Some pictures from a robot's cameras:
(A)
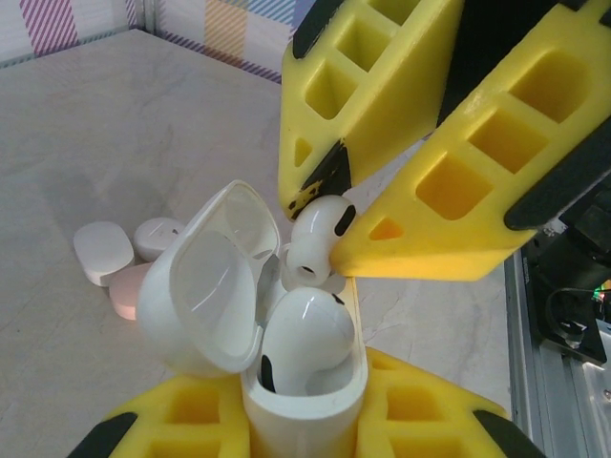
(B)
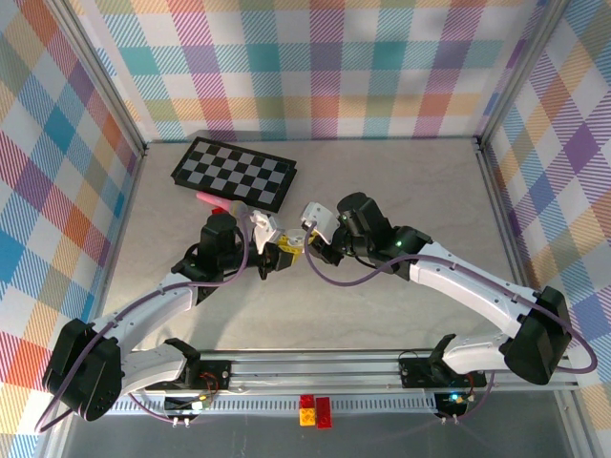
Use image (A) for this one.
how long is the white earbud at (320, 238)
About 0.9 inches.
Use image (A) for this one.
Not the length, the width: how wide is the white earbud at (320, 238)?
About 0.4 inches, judging by the image.
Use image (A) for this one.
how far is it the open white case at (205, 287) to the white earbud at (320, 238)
~1.1 inches
